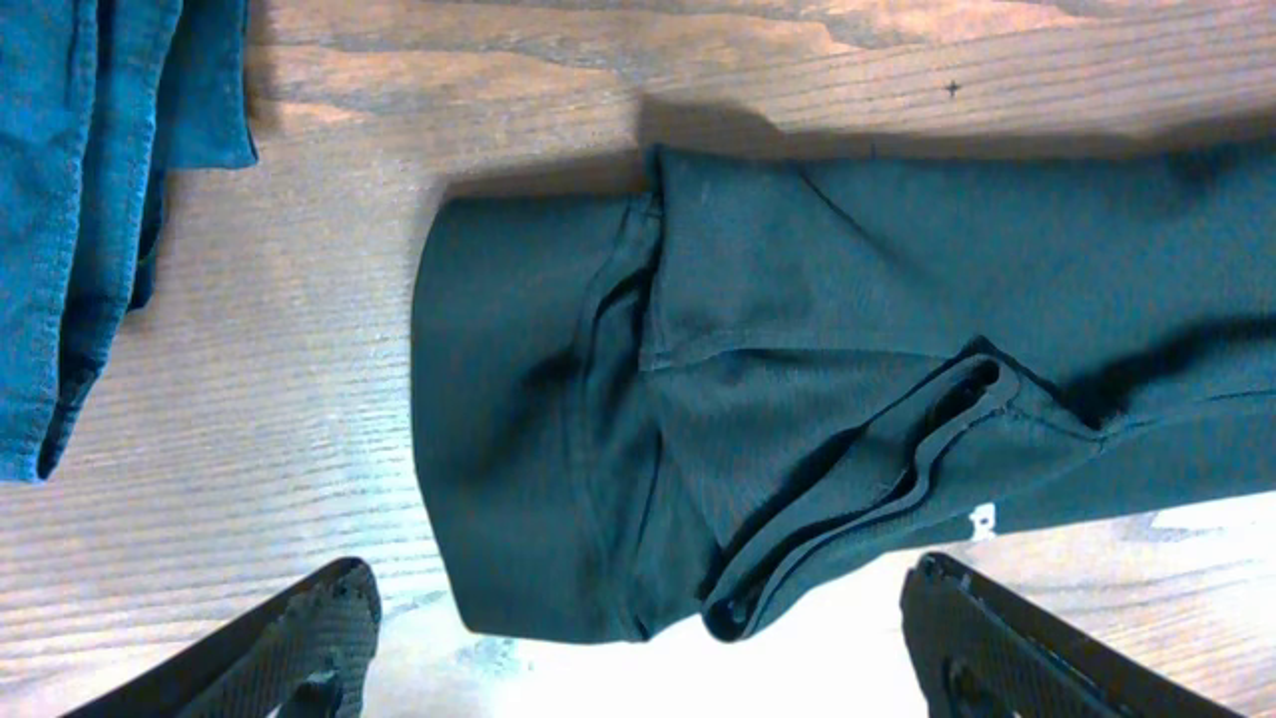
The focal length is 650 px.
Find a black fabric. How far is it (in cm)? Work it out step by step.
Location: (768, 359)
Opposite edges: (843, 162), (847, 571)
Span in the image = sqrt((847 - 843)**2 + (571 - 162)**2) = 409 px
Physical span ~ 16.7 cm
Distance = focal length * physical span / span in the image = 650 * 16.7 / 409 = 26.5 cm
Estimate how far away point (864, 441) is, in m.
0.259
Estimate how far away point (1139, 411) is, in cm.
26.1
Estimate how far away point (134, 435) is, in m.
0.230
